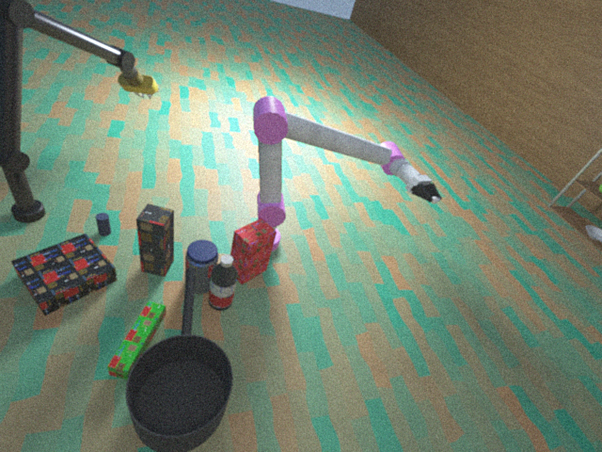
How far off is the bottle at (x=223, y=284) from the box at (x=136, y=340)?

22.7 cm.

The bottle at (x=223, y=284) — depth?

85.6 cm.

What's farther from the viewpoint: the box at (x=136, y=340) or the spot at (x=195, y=314)?

The spot at (x=195, y=314).

what is distance between the spot at (x=475, y=430) and the pot at (x=180, y=387)

74.1 cm.

Could you tell me how far apart the spot at (x=257, y=81) and the spot at (x=195, y=314) really are?

178.6 cm.

